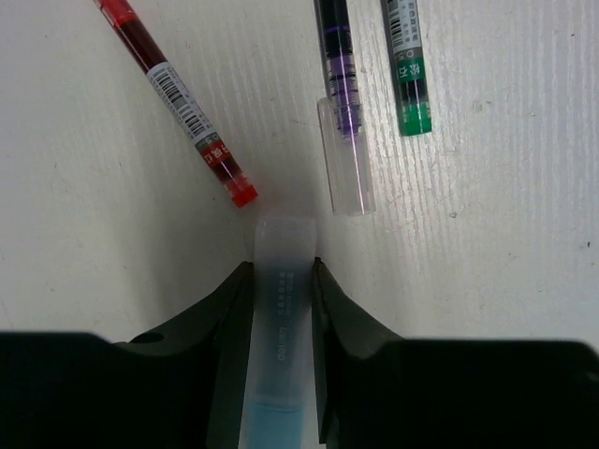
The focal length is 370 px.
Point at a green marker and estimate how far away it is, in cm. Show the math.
Position in the image: (402, 21)
Edges: (393, 68), (424, 64)
Apparent size = √((424 − 393)² + (68 − 64)²) = 31 px
Real size ≈ 1.0 cm
Distance = focal length × real size ÷ apparent size = 370 × 1.0 ÷ 31 = 11.9 cm
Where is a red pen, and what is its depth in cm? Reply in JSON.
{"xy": [122, 16], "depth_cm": 12.8}
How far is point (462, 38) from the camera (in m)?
0.129
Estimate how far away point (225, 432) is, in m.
0.085
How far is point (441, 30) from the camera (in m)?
0.129
